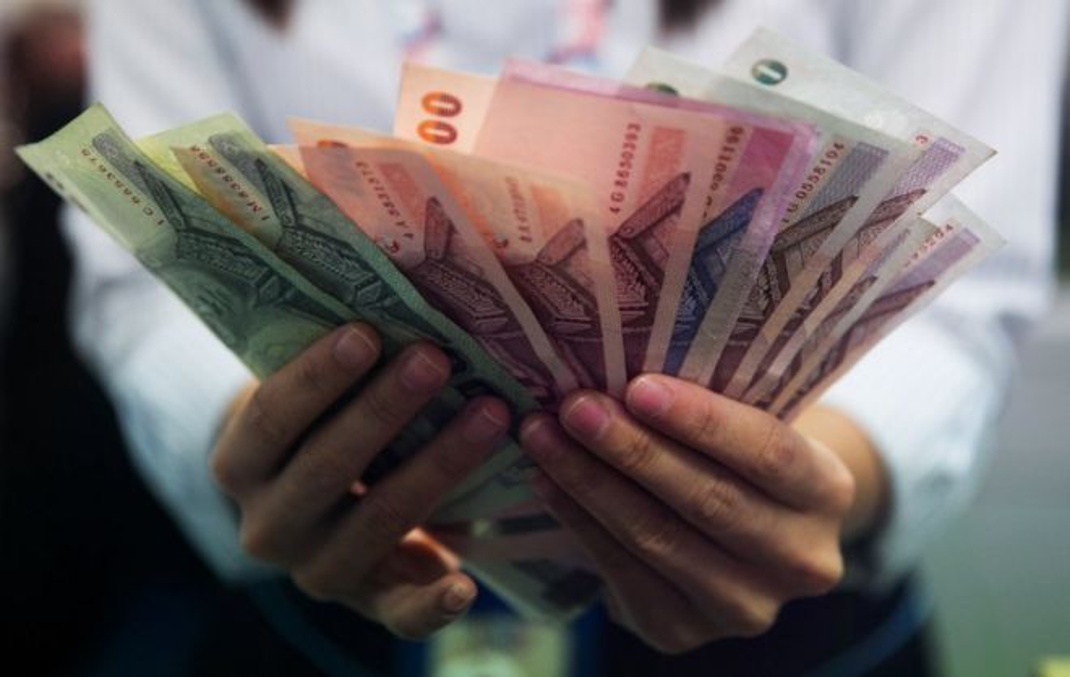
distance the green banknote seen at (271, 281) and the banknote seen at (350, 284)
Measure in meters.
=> Around 0.022 meters
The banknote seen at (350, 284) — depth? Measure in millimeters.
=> Around 407 millimeters
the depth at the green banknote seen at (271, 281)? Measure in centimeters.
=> Around 41.4 centimeters
